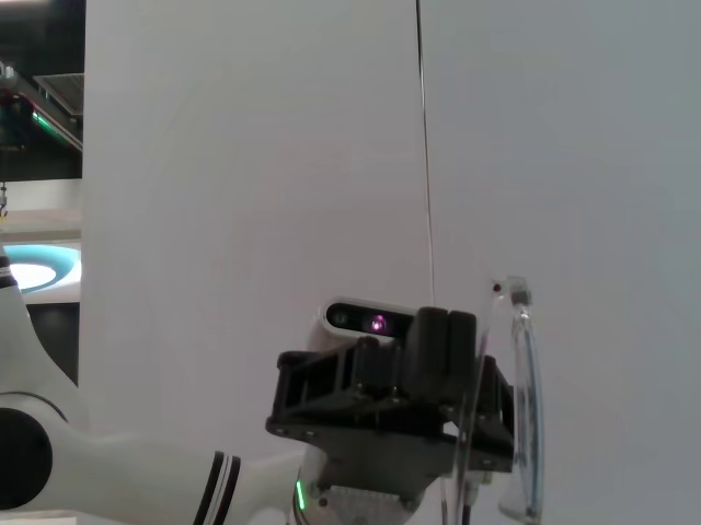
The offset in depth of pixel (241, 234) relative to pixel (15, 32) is -164.7 cm.
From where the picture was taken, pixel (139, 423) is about 70.6 cm away.
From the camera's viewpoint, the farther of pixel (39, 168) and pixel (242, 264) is pixel (39, 168).
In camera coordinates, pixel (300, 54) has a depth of 76.8 cm.
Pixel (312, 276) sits 73.1 cm from the camera.
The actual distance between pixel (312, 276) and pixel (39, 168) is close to 247.4 cm.
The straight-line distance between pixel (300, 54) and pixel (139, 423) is 44.8 cm.
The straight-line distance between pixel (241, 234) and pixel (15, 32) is 212.9 cm.
